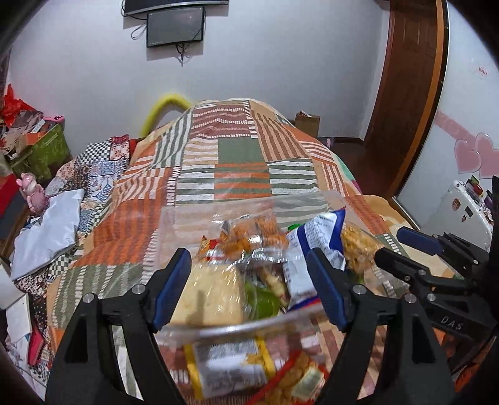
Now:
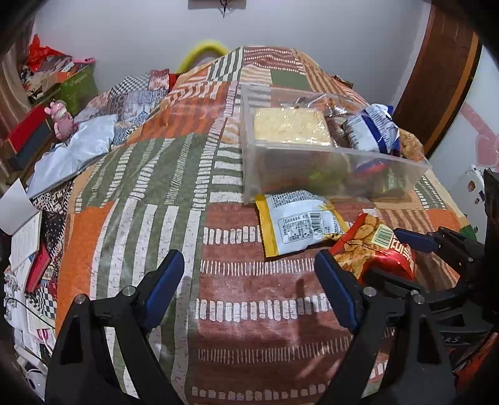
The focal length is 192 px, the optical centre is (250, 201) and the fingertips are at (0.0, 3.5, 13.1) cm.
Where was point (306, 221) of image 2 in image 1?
[226, 377]
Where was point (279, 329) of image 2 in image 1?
out of view
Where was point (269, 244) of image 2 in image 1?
[197, 390]
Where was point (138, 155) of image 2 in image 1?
[89, 284]
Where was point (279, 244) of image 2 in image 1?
[205, 391]
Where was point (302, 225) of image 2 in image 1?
[222, 380]
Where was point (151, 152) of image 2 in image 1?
[98, 282]
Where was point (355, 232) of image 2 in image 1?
[282, 377]
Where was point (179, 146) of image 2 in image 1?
[118, 281]
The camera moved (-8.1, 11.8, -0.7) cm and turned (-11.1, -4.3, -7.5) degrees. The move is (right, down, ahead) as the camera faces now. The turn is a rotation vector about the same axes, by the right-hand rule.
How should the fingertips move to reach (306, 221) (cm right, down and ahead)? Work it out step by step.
Same point in image 1: (226, 377)
Lens distortion: too large to triangulate
Depth ≈ 16.2 cm
Right of the camera ≈ 4.9 cm
Down from the camera ≈ 1.8 cm
From the fingertips = (right, down, depth) − fingertips = (4.9, 1.8, 16.2) − (0.0, 3.5, 13.1) = (4.9, -1.7, 3.1) cm
Would closing now pinch that exact spot? no
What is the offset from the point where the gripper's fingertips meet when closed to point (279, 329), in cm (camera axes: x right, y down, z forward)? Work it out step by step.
Same point in image 1: out of view, so can't triangulate
Depth ≈ 12.2 cm
Right of the camera ≈ 2.3 cm
Down from the camera ≈ 9.9 cm
From the fingertips = (right, down, depth) − fingertips = (2.3, 9.9, 12.2) − (0.0, 3.5, 13.1) = (2.3, 6.4, -0.9) cm
Would closing now pinch that exact spot? no
